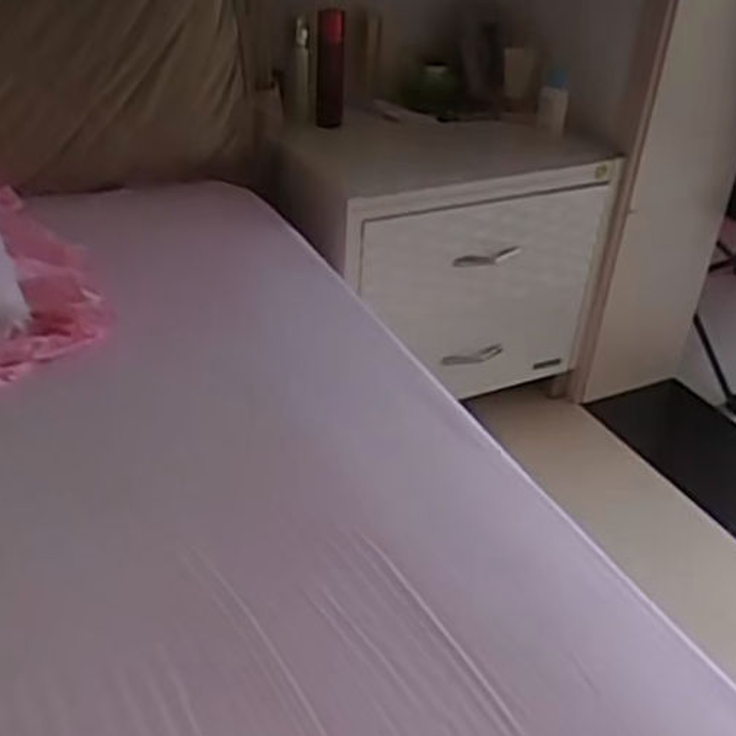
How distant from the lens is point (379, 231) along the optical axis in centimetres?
125.4

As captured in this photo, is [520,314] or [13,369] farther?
[520,314]

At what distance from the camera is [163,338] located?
945 mm

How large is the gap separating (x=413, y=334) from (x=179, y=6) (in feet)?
1.981

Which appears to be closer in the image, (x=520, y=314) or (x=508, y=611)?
(x=508, y=611)

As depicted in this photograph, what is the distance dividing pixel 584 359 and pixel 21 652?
127.5cm

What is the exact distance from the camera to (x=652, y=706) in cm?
58.8

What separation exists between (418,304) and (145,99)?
0.526 meters

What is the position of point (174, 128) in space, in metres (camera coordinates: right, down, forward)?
(-0.305, -0.378, 1.359)

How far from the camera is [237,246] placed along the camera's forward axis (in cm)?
107.5

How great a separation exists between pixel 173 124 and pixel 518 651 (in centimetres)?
102.2

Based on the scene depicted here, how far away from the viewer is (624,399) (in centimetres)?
174.4

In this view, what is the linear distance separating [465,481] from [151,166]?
3.024 feet

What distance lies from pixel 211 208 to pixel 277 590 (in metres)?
0.685

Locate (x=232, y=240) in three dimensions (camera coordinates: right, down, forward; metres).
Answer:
(-0.171, -0.162, 1.087)

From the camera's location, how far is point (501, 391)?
1575mm

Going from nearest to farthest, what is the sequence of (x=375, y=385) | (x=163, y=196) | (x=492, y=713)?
(x=492, y=713), (x=375, y=385), (x=163, y=196)

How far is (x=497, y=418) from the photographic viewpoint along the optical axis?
1586mm

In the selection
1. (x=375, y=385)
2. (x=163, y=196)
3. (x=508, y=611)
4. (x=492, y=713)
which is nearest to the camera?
(x=492, y=713)

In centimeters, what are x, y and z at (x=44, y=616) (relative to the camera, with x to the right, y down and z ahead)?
(-23.6, 18.1, 62.2)

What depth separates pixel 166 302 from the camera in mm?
990

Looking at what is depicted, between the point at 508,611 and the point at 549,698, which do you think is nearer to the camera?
the point at 549,698

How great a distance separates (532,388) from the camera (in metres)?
1.626
